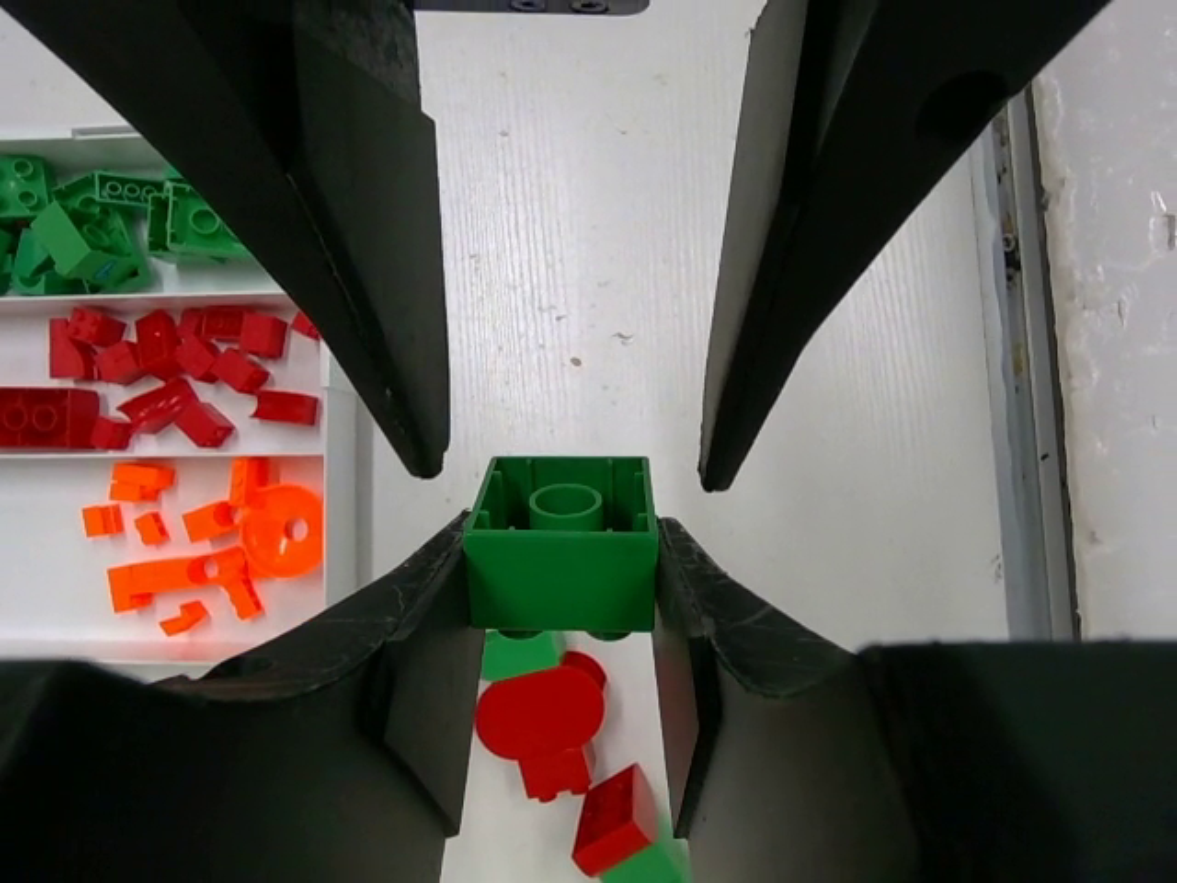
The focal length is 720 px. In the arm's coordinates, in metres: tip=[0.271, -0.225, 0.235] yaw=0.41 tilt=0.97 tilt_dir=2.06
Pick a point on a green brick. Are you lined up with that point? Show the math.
Green brick: at (561, 528)
Going straight down, the gripper lands at: (565, 530)
Error right in the image: about 0.002 m
Error up in the image: about 0.000 m
Image right, in the arm's axes = (cos(yaw), sin(yaw)) = (cos(0.41), sin(0.41)) = (0.917, 0.399)
Image up, in the arm's axes = (-sin(yaw), cos(yaw)) = (-0.399, 0.917)
Move = error right * image right + error up * image up = 0.002 * (0.917, 0.399) + 0.000 * (-0.399, 0.917) = (0.002, 0.001) m
Target = tip + move = (0.271, -0.225) + (0.002, 0.001) = (0.273, -0.224) m
Distance to move = sqrt(0.002^2 + 0.001^2) = 0.002 m
Lined up (within 0.02 m)? 0.002 < 0.02, so yes
